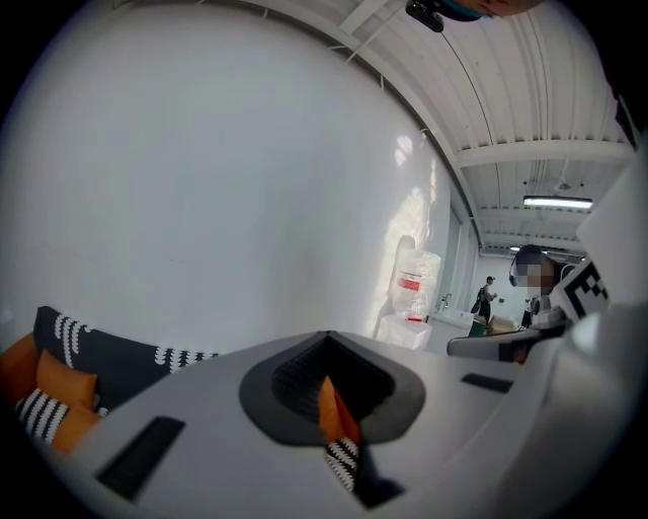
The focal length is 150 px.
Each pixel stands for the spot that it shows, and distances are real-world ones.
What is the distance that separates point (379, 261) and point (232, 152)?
0.898 metres

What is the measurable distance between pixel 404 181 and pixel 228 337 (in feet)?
4.553

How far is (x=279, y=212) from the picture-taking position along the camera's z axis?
0.554 m

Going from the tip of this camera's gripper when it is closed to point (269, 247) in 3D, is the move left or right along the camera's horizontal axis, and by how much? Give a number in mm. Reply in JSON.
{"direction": "left", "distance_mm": 209}

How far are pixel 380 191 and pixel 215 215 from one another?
0.852 metres

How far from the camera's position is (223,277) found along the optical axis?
0.472 metres

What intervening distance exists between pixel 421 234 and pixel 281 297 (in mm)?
1241

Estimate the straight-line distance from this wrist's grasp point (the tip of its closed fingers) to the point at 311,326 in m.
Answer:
0.638

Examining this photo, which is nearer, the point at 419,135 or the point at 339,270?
the point at 339,270

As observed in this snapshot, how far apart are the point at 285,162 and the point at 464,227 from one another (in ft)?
12.693

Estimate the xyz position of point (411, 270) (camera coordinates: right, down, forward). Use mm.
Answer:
(525, 61, 840)

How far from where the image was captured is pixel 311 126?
1.857 ft

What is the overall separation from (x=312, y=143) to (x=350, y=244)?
1.679ft

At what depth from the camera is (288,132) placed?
0.518 m

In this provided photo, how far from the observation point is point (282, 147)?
1.708 feet

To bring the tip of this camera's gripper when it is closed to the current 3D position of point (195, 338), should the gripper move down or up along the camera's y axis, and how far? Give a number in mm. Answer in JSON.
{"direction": "down", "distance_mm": 233}

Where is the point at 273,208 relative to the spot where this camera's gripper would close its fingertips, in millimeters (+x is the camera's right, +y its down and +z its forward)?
(-194, -247, 429)

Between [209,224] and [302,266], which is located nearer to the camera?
[209,224]

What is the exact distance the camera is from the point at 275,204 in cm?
54.1

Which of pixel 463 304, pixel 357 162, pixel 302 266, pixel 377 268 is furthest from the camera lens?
pixel 463 304

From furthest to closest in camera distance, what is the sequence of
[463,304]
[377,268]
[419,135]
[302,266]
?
1. [463,304]
2. [419,135]
3. [377,268]
4. [302,266]

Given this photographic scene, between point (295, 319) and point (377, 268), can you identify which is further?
point (377, 268)

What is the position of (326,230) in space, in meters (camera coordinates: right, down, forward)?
(0.012, -0.131, 0.674)

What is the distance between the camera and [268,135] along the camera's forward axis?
483 millimetres

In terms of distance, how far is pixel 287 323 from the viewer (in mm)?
620

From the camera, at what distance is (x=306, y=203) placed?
606 millimetres

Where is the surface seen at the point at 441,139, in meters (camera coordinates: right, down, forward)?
(1.304, -1.334, 1.167)
